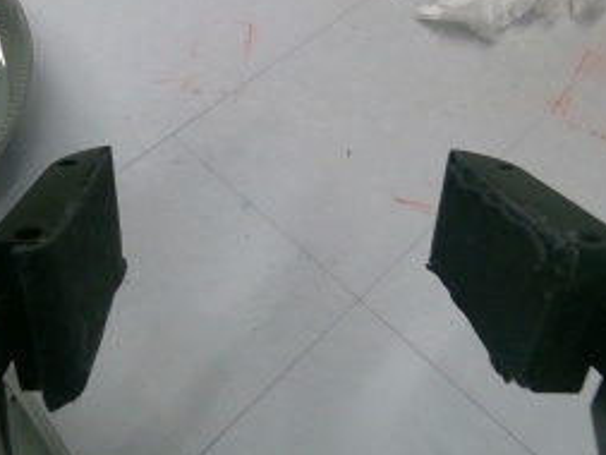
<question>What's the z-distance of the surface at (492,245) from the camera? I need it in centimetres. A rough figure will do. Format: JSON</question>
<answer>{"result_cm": 9}</answer>
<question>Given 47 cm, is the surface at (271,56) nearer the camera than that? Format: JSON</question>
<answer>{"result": true}</answer>
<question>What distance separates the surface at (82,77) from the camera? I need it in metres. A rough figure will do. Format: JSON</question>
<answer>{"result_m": 0.20}</answer>
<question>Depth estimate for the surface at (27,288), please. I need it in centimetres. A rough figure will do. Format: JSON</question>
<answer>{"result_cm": 7}</answer>
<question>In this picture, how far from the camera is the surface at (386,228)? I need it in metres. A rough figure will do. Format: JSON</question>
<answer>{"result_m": 0.18}</answer>
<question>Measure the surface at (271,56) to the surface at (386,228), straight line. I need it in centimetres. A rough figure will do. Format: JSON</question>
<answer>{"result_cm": 9}</answer>
